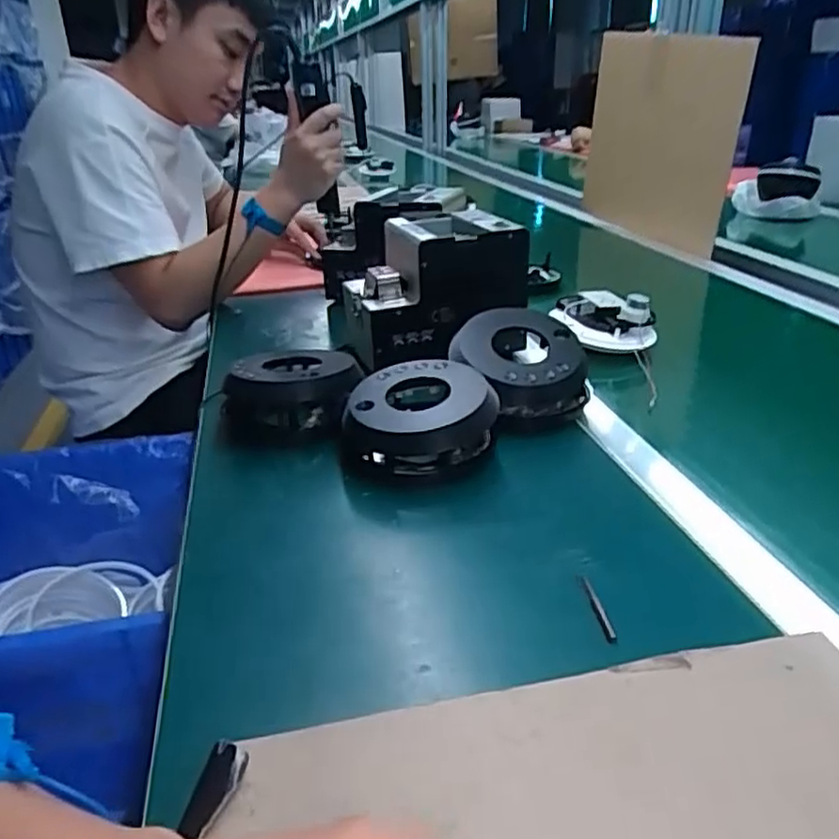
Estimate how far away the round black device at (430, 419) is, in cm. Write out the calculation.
Opposite edges: (341, 419), (497, 419)
True span ≈ 13.4 cm
Span in pixels = 497 − 341 = 156 px
Focal length ≈ 690 px
Distance from the camera = focal length × true span ÷ span in pixels = 690 × 13.4 ÷ 156 = 59.3 cm
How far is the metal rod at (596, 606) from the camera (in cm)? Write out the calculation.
Opposite edges: (583, 576), (614, 644)
True span ≈ 4.5 cm
Span in pixels = √((614 − 583)² + (644 − 576)²) = 75 px
Distance from the camera = focal length × true span ÷ span in pixels = 690 × 4.5 ÷ 75 = 41.4 cm
